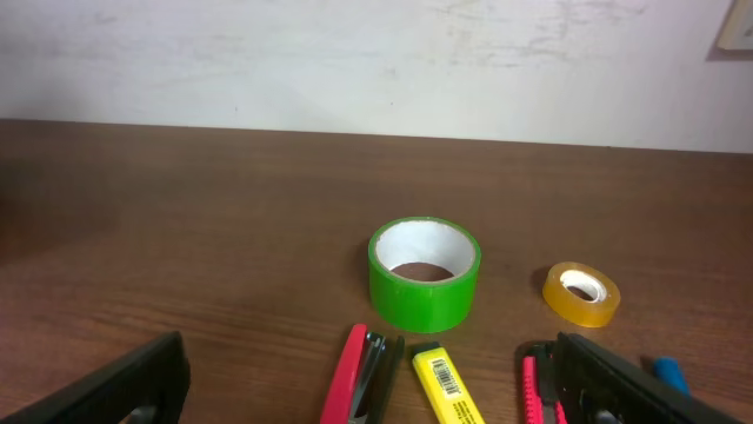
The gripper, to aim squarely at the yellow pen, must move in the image down.
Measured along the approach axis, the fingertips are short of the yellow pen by 90 mm.
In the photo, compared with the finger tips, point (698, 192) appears higher.
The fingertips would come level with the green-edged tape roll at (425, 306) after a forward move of 154 mm.
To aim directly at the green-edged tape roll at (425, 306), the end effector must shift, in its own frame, down.
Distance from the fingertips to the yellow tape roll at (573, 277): 287 mm.
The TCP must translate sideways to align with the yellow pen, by 49 mm right.
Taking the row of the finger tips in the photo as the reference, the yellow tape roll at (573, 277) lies above it.
